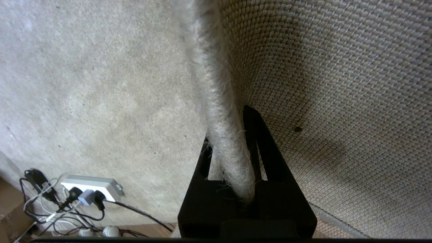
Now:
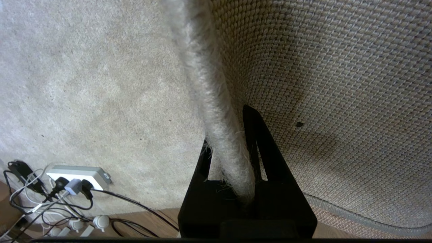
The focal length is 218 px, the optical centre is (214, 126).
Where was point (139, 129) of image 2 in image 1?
[154, 143]
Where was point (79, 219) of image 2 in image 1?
[89, 229]
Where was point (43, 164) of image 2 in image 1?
[58, 174]
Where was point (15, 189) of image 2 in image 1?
[29, 197]
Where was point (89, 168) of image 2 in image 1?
[102, 179]
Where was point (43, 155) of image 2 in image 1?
[58, 164]
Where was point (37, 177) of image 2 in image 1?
[52, 186]
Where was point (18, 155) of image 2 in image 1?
[34, 164]
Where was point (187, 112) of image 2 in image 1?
[202, 128]
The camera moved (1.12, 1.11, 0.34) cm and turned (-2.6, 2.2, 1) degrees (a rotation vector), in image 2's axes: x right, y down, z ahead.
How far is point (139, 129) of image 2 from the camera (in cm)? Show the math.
Same point in image 1: (154, 143)
Lens distortion: small
Without the rotation = (154, 143) rotated by (2.6, -2.2, -1) degrees = (145, 134)
Disparity in x = 145 - 139 = 6 px, too small to triangulate
Depth by eye ~ 42.1 cm
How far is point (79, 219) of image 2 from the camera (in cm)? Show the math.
Same point in image 1: (89, 229)
Lens distortion: small
Without the rotation = (89, 229) rotated by (2.6, -2.2, -1) degrees = (82, 222)
Disparity in x = 82 - 79 = 3 px, too small to triangulate
Depth by eye ~ 85.4 cm
